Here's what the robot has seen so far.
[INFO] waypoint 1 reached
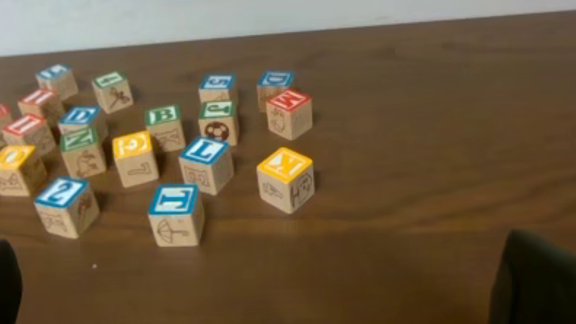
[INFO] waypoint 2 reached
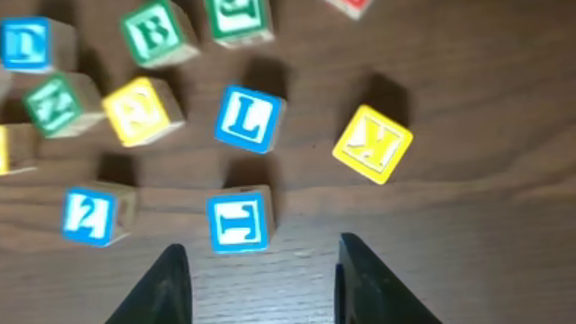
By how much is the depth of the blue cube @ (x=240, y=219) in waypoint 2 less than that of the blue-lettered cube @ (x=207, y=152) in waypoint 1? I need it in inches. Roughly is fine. 4 inches.
